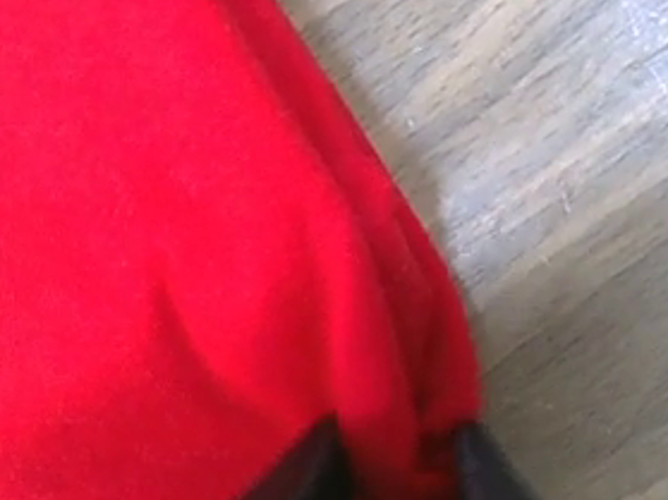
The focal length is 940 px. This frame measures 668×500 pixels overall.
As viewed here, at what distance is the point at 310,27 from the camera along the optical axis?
0.502ft

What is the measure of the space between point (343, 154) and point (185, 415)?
0.048m

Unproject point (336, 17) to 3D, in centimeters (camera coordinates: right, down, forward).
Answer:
(0.1, -3.6, 15.2)

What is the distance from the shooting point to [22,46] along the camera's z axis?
0.151 m

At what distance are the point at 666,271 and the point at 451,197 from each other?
35 millimetres

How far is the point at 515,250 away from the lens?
5.76 inches

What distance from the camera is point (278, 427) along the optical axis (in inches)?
5.76

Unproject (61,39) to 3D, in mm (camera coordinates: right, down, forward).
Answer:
(-41, -31, 149)

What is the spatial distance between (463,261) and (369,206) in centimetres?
1.9

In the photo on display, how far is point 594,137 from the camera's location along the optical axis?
142 millimetres

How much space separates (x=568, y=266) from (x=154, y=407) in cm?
6.9

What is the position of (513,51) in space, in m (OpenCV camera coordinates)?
(0.028, -0.030, 0.144)

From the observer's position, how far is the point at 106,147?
14.8 centimetres

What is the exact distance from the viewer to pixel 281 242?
13.9 centimetres

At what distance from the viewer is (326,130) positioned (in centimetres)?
14.4

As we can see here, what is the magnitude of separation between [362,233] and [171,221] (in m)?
0.030

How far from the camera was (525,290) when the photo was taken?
14.6cm
